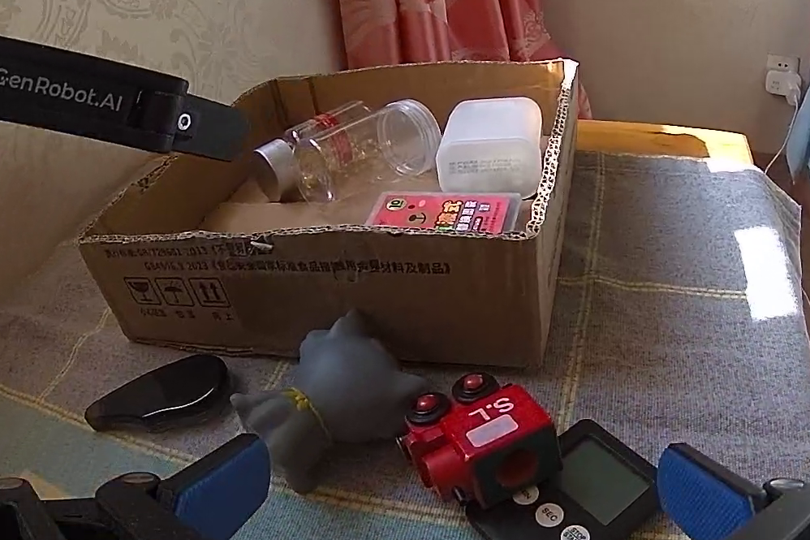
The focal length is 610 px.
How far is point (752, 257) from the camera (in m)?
0.342
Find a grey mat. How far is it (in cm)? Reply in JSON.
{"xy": [674, 316], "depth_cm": 30.9}
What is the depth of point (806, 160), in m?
1.171
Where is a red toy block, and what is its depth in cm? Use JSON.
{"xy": [483, 434], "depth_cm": 22.0}
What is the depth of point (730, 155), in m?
0.443
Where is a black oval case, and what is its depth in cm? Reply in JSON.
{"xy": [162, 397], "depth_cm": 28.3}
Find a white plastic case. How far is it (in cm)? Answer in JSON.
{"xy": [491, 145], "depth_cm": 35.6}
